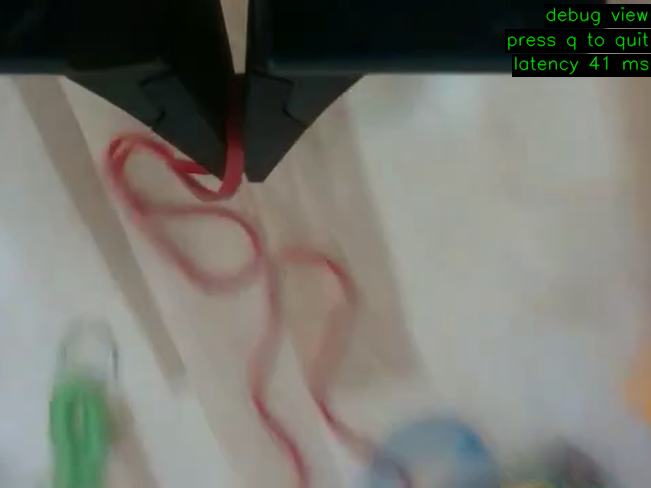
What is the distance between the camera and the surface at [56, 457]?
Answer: 16.9 cm.
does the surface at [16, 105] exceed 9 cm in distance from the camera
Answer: Yep.
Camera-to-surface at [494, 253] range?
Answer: 17.0 cm.
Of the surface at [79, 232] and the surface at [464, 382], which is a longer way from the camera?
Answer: The surface at [464, 382].
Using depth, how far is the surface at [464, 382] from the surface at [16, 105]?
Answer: 19.7 cm.
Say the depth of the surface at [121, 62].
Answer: 4.3 cm.
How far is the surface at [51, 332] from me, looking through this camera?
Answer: 16.2 cm.
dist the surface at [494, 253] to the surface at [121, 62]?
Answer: 15.3 cm.
